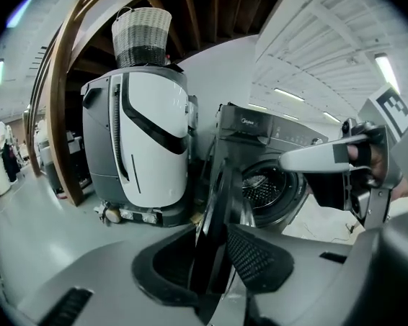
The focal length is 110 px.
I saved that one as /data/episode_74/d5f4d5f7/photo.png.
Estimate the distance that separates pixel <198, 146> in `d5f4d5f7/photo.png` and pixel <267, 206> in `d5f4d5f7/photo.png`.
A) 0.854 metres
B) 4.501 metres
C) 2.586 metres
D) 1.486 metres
D)

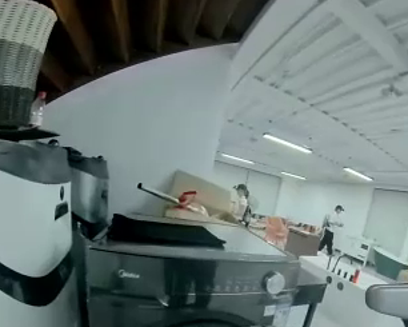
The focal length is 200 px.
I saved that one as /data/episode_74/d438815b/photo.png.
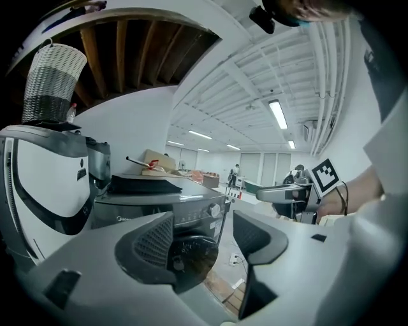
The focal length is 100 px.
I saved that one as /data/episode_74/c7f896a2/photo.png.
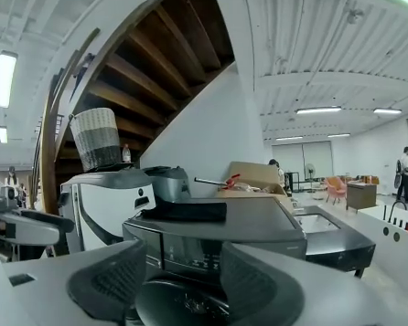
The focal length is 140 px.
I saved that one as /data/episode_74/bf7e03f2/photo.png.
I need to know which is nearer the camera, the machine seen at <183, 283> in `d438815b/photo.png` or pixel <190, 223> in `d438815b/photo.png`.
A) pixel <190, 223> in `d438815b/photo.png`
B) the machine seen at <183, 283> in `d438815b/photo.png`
B)

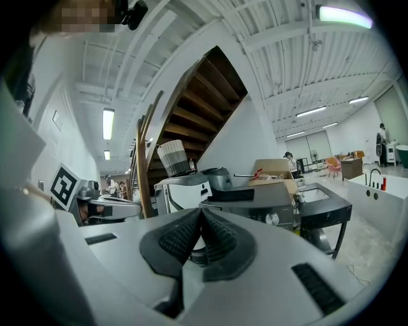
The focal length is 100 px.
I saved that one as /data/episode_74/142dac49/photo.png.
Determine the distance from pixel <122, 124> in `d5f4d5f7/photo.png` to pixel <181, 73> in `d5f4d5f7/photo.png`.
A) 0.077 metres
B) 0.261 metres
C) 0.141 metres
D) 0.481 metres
D)

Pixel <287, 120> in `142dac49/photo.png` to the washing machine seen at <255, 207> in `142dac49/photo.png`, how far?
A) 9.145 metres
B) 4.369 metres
B)

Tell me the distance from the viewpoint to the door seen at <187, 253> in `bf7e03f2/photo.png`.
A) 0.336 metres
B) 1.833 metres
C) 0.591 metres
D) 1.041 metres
A)

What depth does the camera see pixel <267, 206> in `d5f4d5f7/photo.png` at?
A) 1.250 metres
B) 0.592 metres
B)

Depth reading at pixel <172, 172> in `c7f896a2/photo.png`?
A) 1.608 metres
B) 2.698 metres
A)

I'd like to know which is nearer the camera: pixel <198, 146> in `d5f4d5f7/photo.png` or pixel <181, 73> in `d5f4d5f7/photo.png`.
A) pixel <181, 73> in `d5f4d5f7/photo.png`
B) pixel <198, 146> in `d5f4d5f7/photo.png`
A)

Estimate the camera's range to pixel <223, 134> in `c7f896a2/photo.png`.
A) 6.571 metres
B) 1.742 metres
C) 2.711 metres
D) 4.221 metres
D)

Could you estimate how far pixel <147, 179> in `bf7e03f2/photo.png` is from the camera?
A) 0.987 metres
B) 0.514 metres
A)

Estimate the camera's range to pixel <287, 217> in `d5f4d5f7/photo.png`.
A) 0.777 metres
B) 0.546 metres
B)

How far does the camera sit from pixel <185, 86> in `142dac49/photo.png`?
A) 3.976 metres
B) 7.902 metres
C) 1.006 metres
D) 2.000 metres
C)

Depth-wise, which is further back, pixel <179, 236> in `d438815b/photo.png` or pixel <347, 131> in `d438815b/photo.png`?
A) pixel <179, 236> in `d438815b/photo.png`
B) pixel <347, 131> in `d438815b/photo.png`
B)

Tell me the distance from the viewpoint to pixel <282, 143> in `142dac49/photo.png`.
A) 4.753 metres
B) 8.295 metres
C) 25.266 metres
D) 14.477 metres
A)

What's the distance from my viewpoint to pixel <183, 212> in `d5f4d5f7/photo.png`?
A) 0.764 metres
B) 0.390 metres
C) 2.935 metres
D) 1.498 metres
A)

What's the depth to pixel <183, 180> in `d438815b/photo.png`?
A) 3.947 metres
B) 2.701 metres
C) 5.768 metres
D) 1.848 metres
D)

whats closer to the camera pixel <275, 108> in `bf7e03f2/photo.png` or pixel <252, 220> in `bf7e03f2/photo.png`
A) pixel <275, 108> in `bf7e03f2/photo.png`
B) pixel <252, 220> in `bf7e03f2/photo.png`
B)

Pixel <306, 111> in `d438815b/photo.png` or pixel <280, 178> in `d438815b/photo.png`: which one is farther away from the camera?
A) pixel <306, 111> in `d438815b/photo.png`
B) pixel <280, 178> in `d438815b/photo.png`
B)

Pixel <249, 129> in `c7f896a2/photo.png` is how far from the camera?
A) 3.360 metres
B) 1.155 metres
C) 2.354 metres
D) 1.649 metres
A)

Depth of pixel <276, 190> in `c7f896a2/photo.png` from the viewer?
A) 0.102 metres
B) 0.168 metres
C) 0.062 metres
B)

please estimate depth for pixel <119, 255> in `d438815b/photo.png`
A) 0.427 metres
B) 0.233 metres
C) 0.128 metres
A)

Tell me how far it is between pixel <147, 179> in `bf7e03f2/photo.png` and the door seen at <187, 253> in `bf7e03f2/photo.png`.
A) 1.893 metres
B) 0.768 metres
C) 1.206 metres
B)

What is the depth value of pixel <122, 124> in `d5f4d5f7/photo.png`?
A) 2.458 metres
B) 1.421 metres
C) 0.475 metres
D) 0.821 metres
C)

